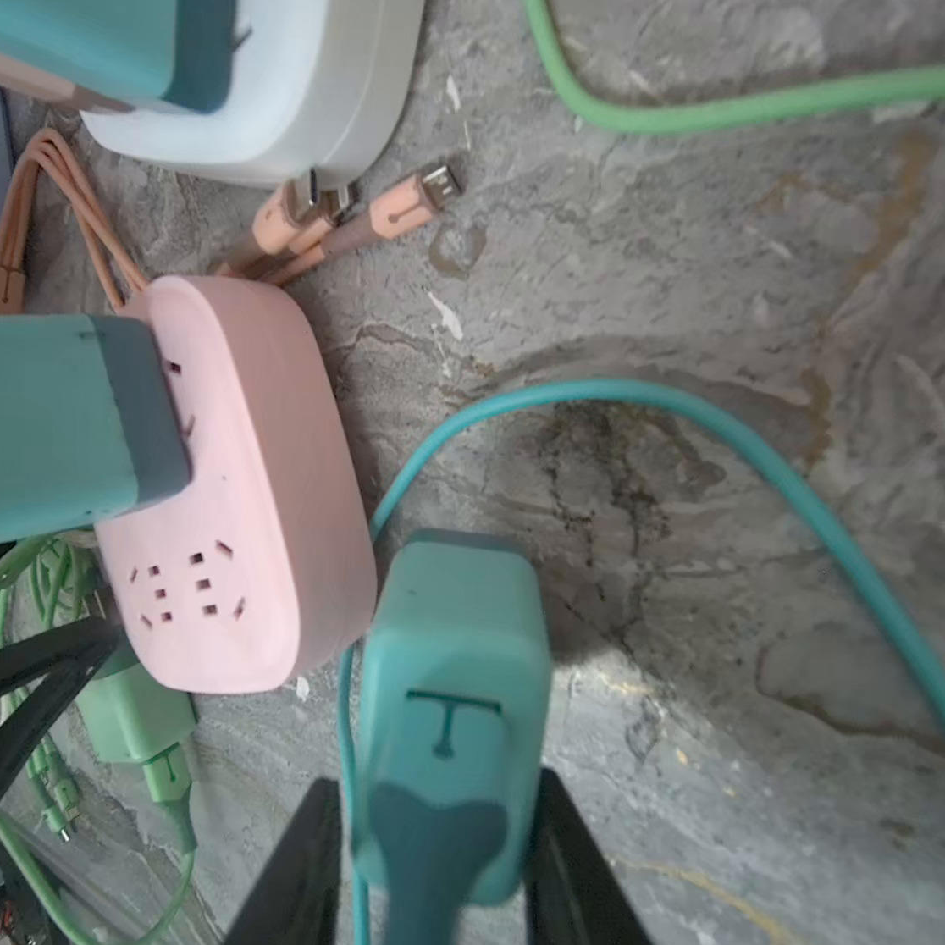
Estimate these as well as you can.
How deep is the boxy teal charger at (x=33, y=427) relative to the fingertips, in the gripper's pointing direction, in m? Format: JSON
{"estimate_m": 0.044}
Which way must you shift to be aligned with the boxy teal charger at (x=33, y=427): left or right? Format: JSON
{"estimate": "left"}
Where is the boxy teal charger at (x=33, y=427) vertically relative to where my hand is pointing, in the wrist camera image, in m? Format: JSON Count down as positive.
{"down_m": -0.046}
